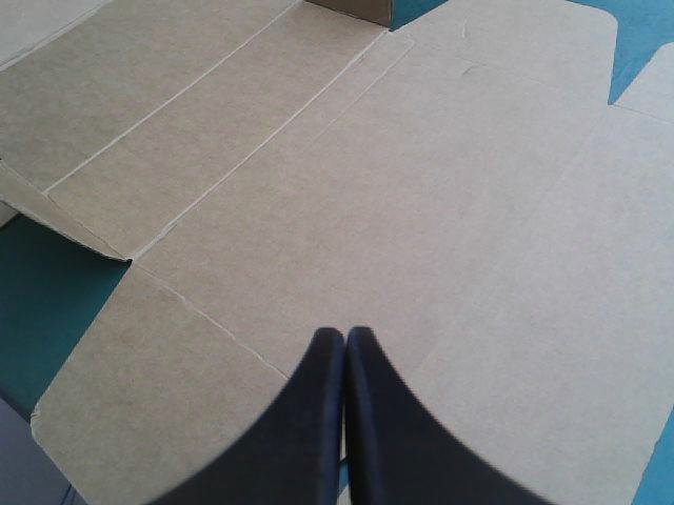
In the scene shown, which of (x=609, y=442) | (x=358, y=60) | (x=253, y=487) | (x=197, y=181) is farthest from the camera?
(x=358, y=60)

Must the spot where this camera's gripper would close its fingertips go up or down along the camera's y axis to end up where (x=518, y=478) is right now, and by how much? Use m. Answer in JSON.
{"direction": "down", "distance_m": 0.078}

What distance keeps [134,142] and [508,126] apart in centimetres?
27.0

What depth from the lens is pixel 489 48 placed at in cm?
41.2

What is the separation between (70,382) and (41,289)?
6.8 cm

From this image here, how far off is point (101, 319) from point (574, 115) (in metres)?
0.330

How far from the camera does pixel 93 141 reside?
0.394 m

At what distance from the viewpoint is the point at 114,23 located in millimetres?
491

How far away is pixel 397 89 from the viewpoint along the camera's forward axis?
1.295 ft

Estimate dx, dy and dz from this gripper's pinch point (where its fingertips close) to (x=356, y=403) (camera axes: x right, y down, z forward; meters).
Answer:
(0.002, -0.002, -0.034)

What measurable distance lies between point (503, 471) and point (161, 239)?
233mm

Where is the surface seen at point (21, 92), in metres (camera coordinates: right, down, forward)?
(-0.263, -0.114, 0.439)

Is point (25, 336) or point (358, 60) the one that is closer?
point (25, 336)

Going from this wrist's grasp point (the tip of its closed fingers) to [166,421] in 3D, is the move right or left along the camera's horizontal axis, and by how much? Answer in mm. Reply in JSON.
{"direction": "left", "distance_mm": 86}

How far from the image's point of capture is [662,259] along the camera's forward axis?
288 millimetres

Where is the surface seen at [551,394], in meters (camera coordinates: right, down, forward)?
(0.103, 0.080, 0.252)

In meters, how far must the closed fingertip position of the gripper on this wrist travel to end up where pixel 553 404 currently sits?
0.170

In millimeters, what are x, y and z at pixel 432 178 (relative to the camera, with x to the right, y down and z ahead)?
(63, -33, 339)

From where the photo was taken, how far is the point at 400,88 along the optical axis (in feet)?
1.297

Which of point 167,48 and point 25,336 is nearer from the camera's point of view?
point 25,336

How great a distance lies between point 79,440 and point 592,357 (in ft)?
0.844

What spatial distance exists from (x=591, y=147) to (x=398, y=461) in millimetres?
324

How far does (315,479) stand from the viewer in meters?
0.064

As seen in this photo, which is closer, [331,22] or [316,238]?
[316,238]

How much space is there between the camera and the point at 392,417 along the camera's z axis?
3.20 inches

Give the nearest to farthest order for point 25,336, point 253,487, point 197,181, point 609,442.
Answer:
point 253,487
point 609,442
point 25,336
point 197,181

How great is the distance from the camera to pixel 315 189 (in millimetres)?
344
